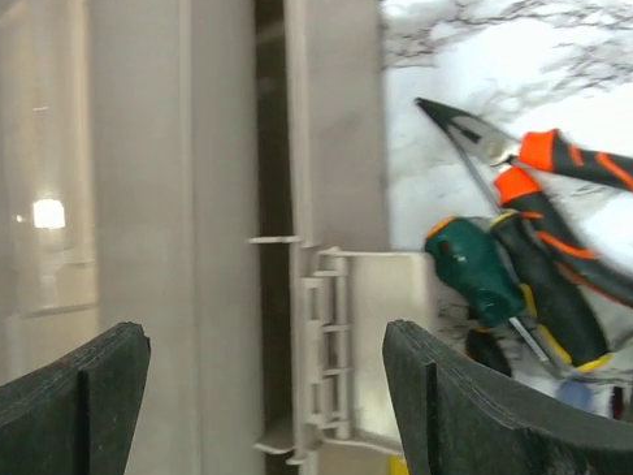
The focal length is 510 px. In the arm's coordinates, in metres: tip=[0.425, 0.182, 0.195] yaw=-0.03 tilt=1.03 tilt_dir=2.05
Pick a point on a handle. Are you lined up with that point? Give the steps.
Handle: pixel (566, 319)
Where the gripper would land, going straight down: (398, 308)
Offset right in the picture ≈ 0.050 m
Offset up in the picture ≈ -0.008 m
Picture right, in the arm's axes = (cos(yaw), sin(yaw)) = (cos(-0.03), sin(-0.03)) = (1.000, -0.030)
Picture up, in the arm's axes = (-sin(yaw), cos(yaw)) = (0.030, 1.000)
Move = offset right * picture right + offset up * picture up = 0.050 * (1.000, -0.030) + (-0.008) * (0.030, 1.000) = (0.050, -0.009) m
Goal = tip + move = (0.425, 0.182) + (0.050, -0.009) = (0.475, 0.173) m
Length of the move = sqrt(0.050^2 + (-0.009)^2) = 0.051 m
Lined up (within 0.02 m)? 0.051 >= 0.02, so no
